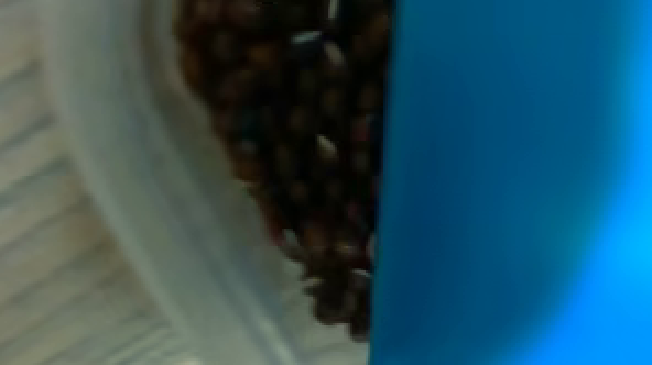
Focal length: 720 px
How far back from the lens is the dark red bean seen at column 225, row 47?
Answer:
121 mm.
